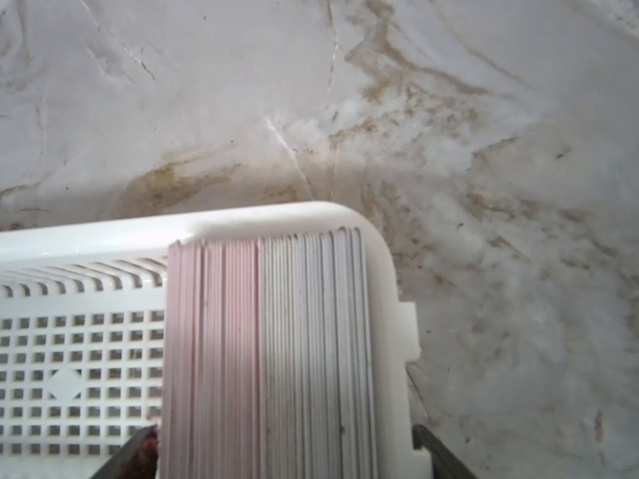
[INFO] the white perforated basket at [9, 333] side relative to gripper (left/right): Left
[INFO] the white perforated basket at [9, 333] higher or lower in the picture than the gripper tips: Higher
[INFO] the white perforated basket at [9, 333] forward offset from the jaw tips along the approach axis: 53 mm
